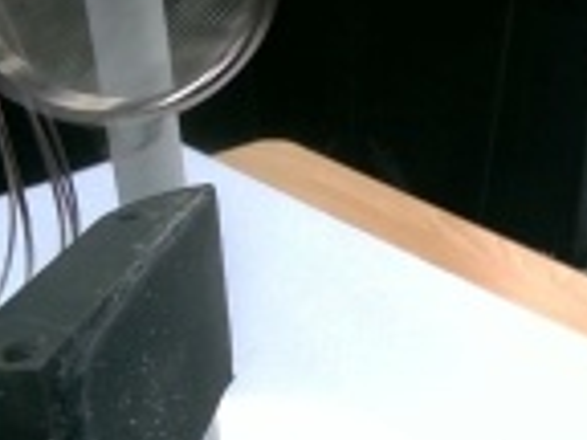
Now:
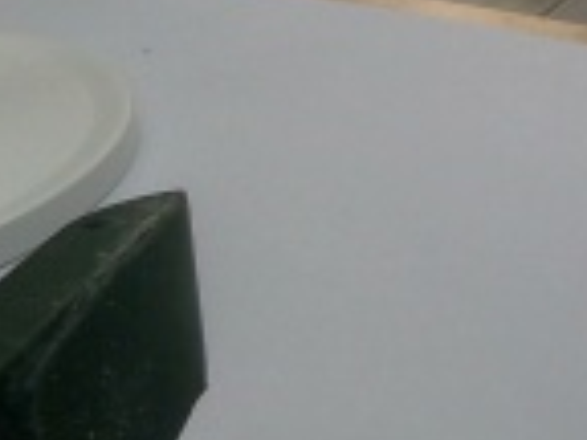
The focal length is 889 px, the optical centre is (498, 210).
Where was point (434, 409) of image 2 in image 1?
out of view
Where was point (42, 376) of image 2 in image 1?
on the gripper
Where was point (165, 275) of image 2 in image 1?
on the gripper
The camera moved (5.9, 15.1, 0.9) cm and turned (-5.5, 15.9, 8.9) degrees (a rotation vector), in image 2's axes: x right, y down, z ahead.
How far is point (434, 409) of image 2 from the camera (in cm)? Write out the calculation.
In image 1: out of view, so can't triangulate
Depth by eye: about 21.0 cm
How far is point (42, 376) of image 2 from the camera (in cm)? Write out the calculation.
In image 1: it moves with the camera, so can't triangulate
Depth by eye: about 6.8 cm
